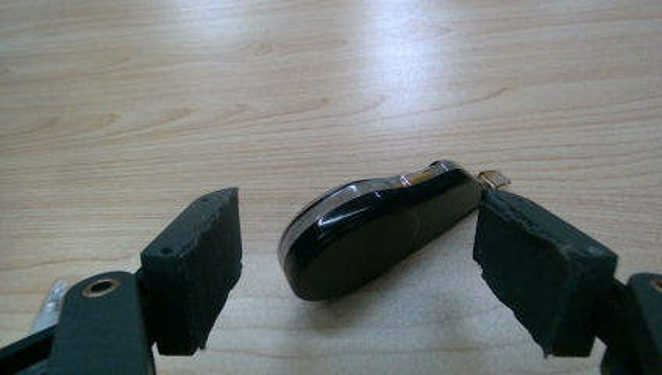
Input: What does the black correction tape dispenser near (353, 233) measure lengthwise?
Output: Roughly 7.6 centimeters.
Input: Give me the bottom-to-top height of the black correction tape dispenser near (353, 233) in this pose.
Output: Its top is 4.2 centimeters up.
